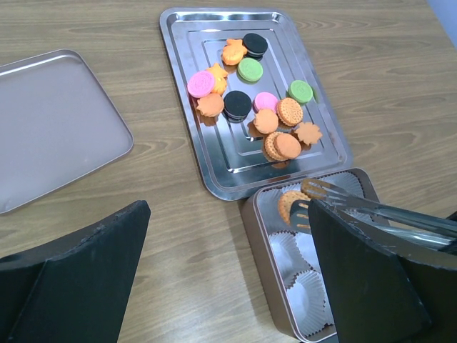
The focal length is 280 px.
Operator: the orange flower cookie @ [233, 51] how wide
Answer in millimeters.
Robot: About 42 mm
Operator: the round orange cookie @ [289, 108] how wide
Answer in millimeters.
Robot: About 47 mm
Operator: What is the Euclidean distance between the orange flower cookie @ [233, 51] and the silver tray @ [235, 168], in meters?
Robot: About 0.205 m
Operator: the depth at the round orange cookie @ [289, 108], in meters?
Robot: About 0.457 m
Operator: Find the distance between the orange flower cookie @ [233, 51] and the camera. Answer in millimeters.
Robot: About 470 mm
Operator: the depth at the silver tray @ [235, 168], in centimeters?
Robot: About 41.4 cm
